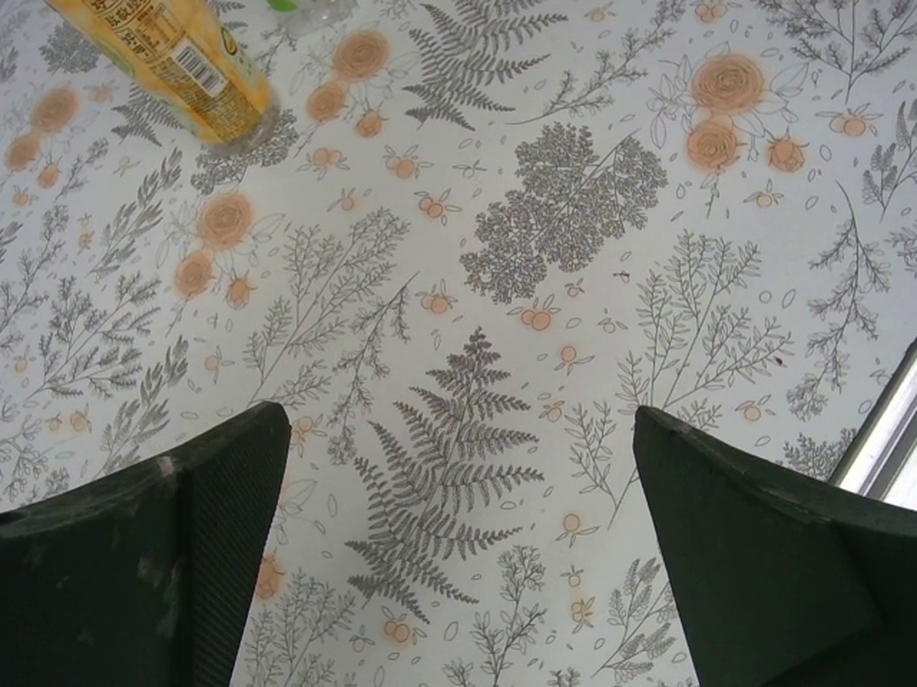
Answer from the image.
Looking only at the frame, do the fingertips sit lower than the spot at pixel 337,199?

Yes.

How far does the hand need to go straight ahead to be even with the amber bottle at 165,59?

0.227 m from the fingertips.

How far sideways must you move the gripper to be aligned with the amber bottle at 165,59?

Best guess: 0.160 m to the left.

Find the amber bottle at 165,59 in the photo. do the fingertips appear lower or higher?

In the photo, the fingertips appear lower than the amber bottle at 165,59.

